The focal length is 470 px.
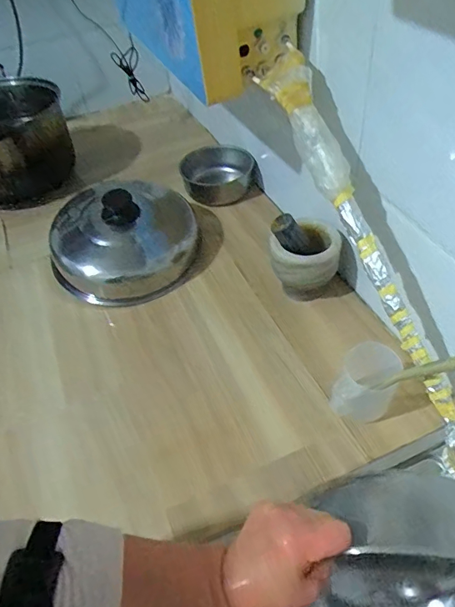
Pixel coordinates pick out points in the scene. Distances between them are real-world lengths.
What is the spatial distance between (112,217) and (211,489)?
0.454 meters

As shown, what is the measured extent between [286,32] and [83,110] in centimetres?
88.9

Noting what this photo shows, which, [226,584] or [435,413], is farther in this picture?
[435,413]

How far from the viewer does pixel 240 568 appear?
336 mm

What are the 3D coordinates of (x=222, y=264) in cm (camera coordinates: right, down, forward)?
(-0.9, -6.5, 77.9)

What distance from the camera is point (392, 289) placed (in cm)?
52.8

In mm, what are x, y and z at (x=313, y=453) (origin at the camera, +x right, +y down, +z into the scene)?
(106, 185, 574)

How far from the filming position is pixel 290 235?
67.9 cm

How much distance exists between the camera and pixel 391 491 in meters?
0.380

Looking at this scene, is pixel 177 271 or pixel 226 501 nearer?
pixel 226 501

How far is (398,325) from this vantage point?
20.84 inches

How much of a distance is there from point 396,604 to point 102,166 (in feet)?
3.208

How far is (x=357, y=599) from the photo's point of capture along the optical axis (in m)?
0.495

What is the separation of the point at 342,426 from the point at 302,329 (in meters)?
0.243

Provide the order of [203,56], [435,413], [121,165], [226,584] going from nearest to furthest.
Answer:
[226,584] → [203,56] → [435,413] → [121,165]

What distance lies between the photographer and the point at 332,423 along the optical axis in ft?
1.911

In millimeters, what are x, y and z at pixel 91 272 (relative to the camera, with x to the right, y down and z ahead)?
(-222, -51, 758)

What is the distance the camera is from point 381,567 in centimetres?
49.1

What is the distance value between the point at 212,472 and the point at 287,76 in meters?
0.503

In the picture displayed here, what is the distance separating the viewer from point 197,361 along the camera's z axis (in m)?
0.698

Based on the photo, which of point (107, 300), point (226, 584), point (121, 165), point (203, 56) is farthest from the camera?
point (121, 165)

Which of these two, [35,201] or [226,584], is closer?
[226,584]

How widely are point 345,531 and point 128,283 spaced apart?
1.772ft
